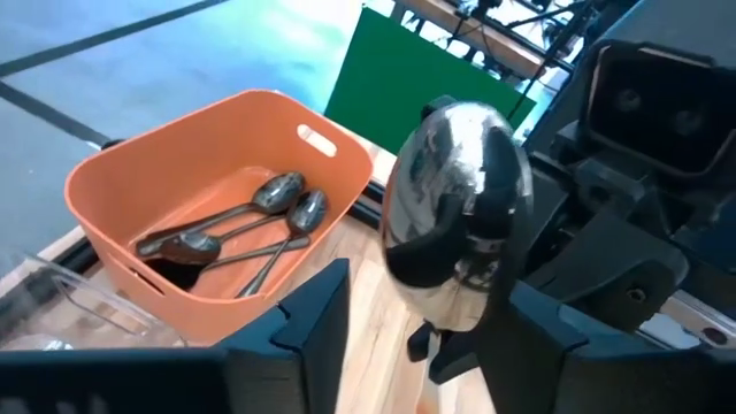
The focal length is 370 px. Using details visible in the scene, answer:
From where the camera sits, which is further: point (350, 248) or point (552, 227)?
point (350, 248)

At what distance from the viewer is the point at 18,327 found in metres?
0.308

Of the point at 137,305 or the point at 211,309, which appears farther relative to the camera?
the point at 137,305

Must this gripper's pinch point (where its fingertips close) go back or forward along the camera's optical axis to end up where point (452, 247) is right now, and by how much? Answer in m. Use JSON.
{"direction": "back", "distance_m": 0.032}

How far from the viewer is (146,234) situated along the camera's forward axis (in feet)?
1.319

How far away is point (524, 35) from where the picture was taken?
167.3cm

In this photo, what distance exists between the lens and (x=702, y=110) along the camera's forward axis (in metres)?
0.115

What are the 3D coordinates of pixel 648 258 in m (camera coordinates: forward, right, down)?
(0.112, 0.084, 0.014)

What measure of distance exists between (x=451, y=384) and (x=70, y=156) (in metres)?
1.571

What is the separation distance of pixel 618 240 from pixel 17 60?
7.310ft

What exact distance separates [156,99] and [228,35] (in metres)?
0.850

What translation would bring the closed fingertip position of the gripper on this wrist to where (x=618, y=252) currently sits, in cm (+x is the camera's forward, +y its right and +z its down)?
(0.7, 6.8, -0.6)

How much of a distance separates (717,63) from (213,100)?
204.6cm

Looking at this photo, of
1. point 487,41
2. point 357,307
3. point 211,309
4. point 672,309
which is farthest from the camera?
point 487,41

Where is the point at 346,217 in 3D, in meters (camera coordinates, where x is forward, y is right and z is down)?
(0.534, -0.035, 0.010)

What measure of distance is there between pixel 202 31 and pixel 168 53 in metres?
0.368

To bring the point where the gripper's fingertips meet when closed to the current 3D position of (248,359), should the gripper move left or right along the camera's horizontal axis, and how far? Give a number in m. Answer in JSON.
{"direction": "left", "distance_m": 0.023}

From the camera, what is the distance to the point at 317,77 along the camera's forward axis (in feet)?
7.944

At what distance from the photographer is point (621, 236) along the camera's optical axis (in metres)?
0.118

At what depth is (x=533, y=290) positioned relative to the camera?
8.3cm

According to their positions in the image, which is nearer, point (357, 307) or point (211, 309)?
point (211, 309)

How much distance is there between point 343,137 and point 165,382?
44.5 cm

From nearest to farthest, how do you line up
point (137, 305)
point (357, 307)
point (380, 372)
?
point (137, 305) < point (380, 372) < point (357, 307)

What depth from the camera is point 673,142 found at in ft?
0.418

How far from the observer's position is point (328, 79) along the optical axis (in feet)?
8.046

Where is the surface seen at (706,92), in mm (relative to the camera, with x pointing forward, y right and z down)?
(111, 101, -36)

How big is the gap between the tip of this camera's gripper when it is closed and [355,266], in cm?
38.0
